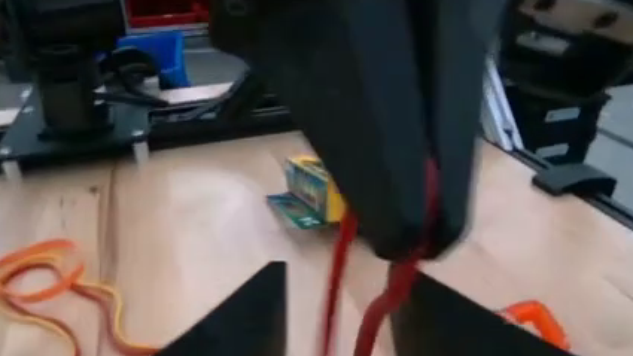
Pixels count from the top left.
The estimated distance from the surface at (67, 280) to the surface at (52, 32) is 201 mm.
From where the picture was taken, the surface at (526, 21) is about 145 mm away.
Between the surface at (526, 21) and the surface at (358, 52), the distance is 89 mm.
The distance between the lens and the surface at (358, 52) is 80 mm.
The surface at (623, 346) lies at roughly 233 mm from the camera.
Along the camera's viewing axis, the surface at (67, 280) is 275 mm out.
